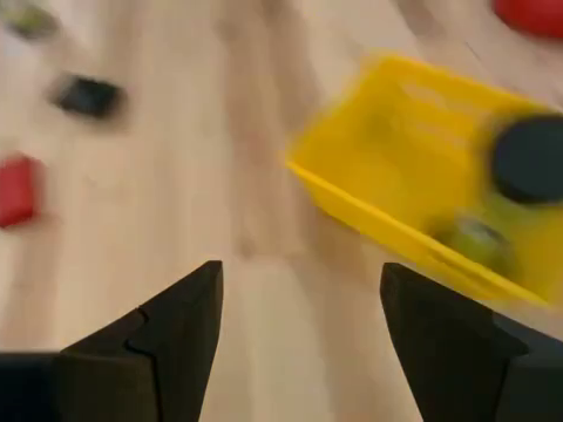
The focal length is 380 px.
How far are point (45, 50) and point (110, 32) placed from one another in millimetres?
77

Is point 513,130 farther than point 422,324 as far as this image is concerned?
Yes

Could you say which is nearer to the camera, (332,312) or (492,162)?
(492,162)

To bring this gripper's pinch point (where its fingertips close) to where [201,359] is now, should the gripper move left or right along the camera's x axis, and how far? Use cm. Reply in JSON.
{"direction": "left", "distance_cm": 2.5}

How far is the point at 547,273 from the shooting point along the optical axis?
0.202 meters

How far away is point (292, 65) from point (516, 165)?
243 millimetres

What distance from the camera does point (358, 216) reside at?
22.2 centimetres

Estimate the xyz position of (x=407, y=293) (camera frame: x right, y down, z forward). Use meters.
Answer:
(0.029, 0.019, 0.090)

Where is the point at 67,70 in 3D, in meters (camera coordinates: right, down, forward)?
(-0.225, -0.147, 0.391)

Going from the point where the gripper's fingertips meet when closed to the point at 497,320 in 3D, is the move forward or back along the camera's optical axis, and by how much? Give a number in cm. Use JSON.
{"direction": "back", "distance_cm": 3.8}

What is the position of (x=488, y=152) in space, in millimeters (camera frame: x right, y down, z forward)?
(84, -24, 157)

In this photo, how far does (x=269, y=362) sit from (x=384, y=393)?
66mm

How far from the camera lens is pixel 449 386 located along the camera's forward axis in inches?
2.91

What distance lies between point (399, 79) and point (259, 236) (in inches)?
5.61

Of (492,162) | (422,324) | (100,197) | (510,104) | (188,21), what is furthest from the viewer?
(188,21)

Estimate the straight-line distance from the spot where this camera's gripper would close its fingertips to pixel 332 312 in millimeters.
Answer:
134

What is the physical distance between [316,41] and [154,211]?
218mm

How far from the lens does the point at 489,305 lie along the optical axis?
226 mm

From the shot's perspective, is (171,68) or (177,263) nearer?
(177,263)

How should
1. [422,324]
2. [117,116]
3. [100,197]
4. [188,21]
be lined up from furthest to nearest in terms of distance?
[188,21], [117,116], [100,197], [422,324]

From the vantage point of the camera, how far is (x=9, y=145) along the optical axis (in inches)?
13.60

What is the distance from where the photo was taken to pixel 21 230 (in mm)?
294

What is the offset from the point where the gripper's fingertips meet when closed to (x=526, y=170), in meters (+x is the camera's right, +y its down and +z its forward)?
(0.088, -0.035, 0.041)

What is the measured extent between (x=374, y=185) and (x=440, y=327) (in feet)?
0.668

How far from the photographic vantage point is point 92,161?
1.058 feet

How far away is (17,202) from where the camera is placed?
290 millimetres

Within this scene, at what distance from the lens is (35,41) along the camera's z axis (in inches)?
16.82
